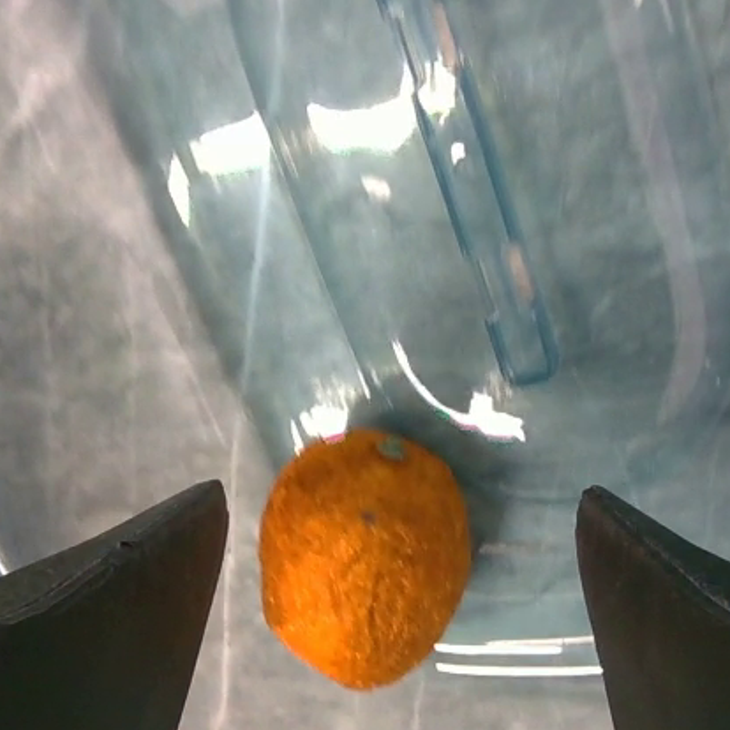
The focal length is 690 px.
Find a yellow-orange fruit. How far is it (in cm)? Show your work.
Location: (365, 529)
Edges: (308, 661), (416, 445)
Size in the image = √((416 - 308)² + (661 - 445)²) = 241 px
Physical size ≈ 6.1 cm
Depth = focal length × physical size / size in the image = 690 × 6.1 / 241 = 17.5 cm
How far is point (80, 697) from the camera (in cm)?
8.7
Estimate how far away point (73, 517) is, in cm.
25.7
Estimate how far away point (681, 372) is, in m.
0.166
